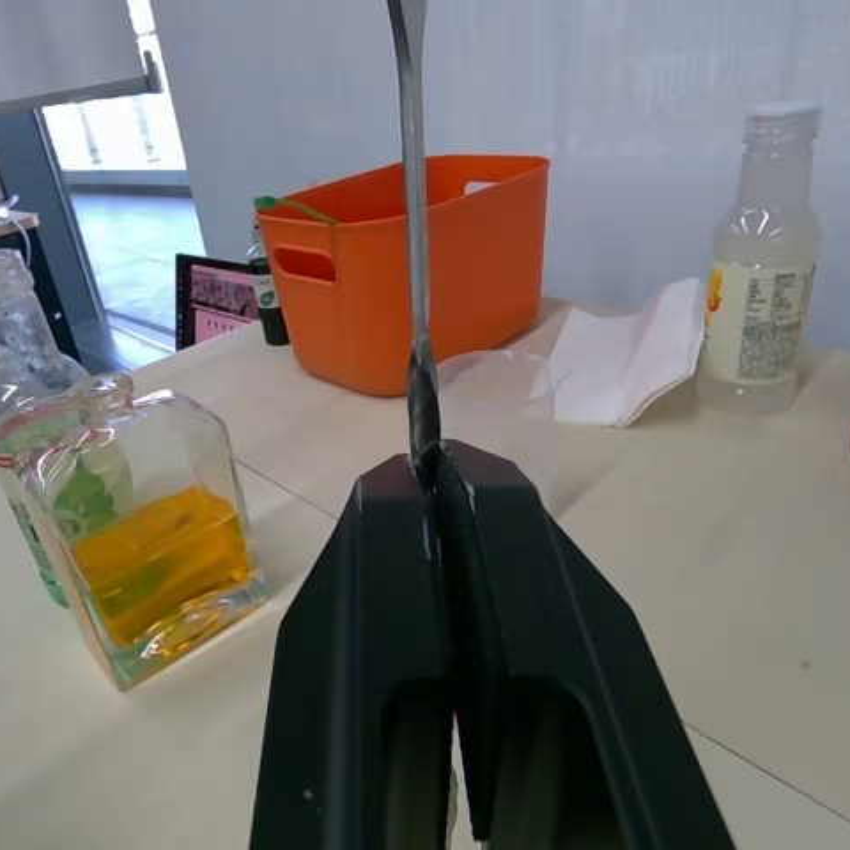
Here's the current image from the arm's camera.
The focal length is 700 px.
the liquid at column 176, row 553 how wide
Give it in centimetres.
7.7 centimetres

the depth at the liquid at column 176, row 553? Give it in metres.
0.333 metres

